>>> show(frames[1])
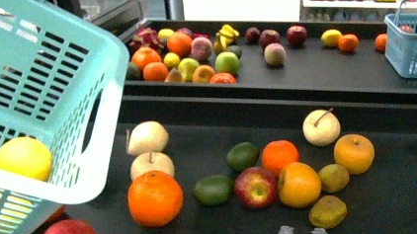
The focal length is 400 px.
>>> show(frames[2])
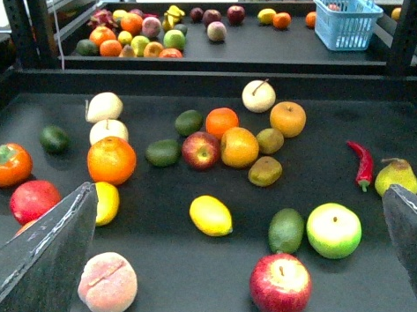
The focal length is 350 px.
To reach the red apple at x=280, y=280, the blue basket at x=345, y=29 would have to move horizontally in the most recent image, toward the left.
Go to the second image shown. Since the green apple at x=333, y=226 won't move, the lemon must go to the right in the image to meet it.
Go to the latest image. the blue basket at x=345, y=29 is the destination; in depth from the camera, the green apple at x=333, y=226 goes farther
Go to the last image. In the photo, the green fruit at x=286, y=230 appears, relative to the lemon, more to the right.
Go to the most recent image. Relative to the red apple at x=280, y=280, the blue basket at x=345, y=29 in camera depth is farther.
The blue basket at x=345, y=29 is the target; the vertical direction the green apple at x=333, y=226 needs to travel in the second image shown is up.
